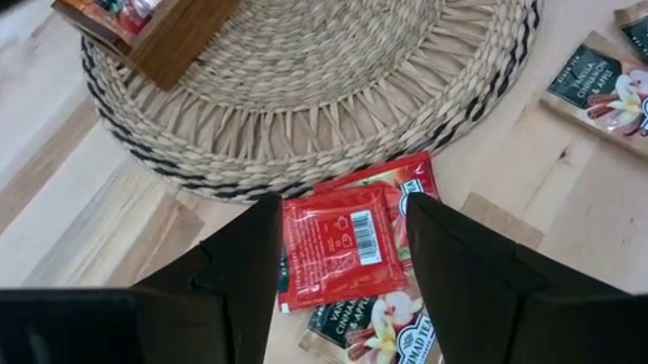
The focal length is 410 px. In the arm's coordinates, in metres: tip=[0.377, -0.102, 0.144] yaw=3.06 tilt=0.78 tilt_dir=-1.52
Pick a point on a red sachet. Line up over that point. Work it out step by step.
Red sachet: pixel (333, 242)
Spot straight below the gripper: (359, 272)
Error right in the picture ≈ -0.014 m
Error up in the picture ≈ 0.017 m
Picture right, in the arm's axes = (cos(yaw), sin(yaw)) = (cos(3.06), sin(3.06)) = (-0.997, 0.082)
Picture up, in the arm's axes = (-sin(yaw), cos(yaw)) = (-0.082, -0.997)
Move = error right · picture right + error up · picture up = -0.014 · (-0.997, 0.082) + 0.017 · (-0.082, -0.997) = (0.013, -0.018) m
Goal = tip + move = (0.377, -0.102) + (0.013, -0.018) = (0.390, -0.120) m
Length of the move = √(0.013² + (-0.018)²) = 0.022 m
Lined up before the move (within 0.02 m)? 0.022 ≥ 0.02, so no
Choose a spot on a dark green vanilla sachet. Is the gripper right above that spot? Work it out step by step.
Dark green vanilla sachet: pixel (376, 320)
Spot straight below the gripper: (359, 272)
Error right in the picture ≈ 0.008 m
Error up in the picture ≈ -0.026 m
Picture right, in the arm's axes = (cos(yaw), sin(yaw)) = (cos(3.06), sin(3.06)) = (-0.997, 0.082)
Picture up, in the arm's axes = (-sin(yaw), cos(yaw)) = (-0.082, -0.997)
Move = error right · picture right + error up · picture up = 0.008 · (-0.997, 0.082) + (-0.026) · (-0.082, -0.997) = (-0.006, 0.027) m
Goal = tip + move = (0.377, -0.102) + (-0.006, 0.027) = (0.371, -0.075) m
Length of the move = √((-0.006)² + 0.027²) = 0.028 m
Lined up (within 0.02 m)? 0.028 ≥ 0.02, so no
